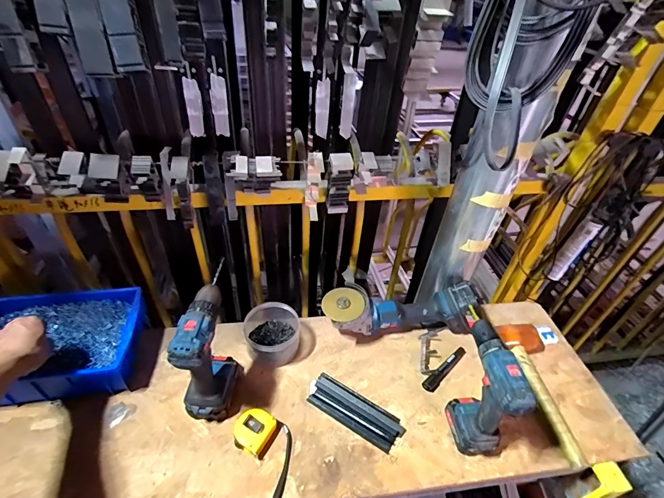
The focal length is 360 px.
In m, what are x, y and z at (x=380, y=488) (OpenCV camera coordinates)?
(0.080, 0.397, 0.597)

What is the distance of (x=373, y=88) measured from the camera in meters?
0.906

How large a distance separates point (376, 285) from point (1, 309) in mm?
1555

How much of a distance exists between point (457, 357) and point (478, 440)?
19.5 cm

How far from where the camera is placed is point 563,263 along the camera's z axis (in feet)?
3.523

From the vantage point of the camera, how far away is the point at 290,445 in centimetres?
64.0

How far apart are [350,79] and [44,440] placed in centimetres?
94.6

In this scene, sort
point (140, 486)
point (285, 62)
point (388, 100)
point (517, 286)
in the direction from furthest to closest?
point (517, 286) > point (388, 100) > point (285, 62) > point (140, 486)

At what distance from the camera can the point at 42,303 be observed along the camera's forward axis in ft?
2.522

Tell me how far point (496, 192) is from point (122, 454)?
2.715 ft

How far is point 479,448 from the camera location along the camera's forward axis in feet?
2.043

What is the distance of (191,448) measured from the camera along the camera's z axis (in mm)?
630

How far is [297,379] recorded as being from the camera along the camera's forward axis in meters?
0.735

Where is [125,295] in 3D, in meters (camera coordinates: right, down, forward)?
(-0.464, 0.106, 0.808)

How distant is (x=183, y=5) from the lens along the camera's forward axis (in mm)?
528

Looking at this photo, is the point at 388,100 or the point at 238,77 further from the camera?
the point at 388,100

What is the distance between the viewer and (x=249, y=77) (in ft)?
2.654

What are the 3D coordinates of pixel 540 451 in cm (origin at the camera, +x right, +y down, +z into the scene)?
(38.3, 37.1, 65.8)

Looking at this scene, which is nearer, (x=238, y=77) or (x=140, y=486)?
(x=140, y=486)

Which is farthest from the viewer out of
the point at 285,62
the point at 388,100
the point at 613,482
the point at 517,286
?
the point at 517,286

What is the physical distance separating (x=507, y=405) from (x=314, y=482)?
0.336 m

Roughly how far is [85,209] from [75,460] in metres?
0.490

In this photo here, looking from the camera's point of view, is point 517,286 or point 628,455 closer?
point 628,455
